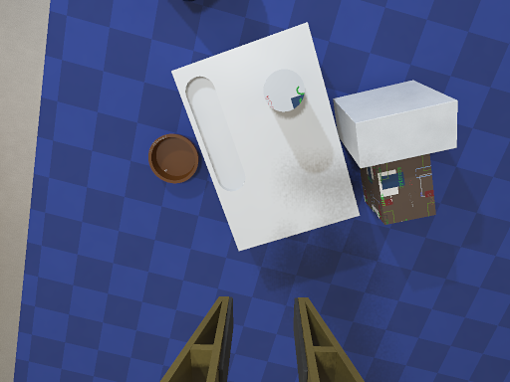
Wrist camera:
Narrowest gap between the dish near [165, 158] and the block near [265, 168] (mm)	13
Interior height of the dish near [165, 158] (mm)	14
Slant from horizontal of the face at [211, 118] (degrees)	0
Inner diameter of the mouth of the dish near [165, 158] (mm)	53
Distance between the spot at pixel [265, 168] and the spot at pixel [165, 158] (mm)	133
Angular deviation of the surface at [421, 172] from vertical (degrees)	90
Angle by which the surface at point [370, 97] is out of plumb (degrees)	11
